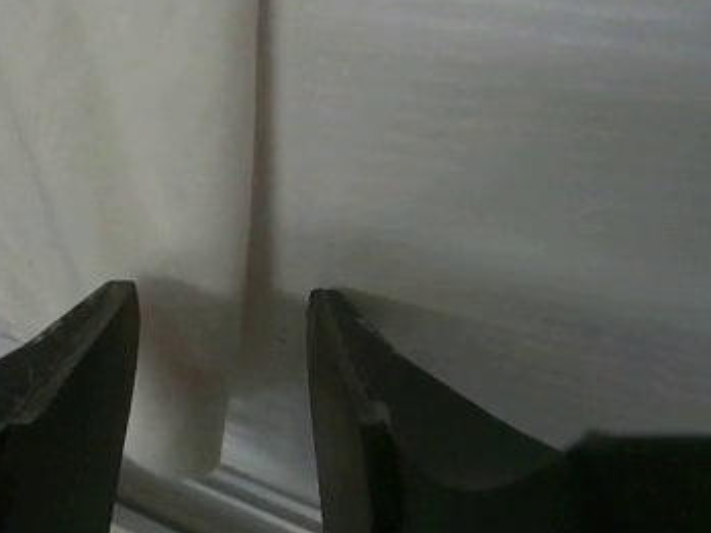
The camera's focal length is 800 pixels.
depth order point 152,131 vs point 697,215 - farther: point 152,131
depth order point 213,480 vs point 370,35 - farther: point 213,480
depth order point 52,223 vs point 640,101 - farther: point 52,223
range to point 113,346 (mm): 126
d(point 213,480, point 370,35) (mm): 119
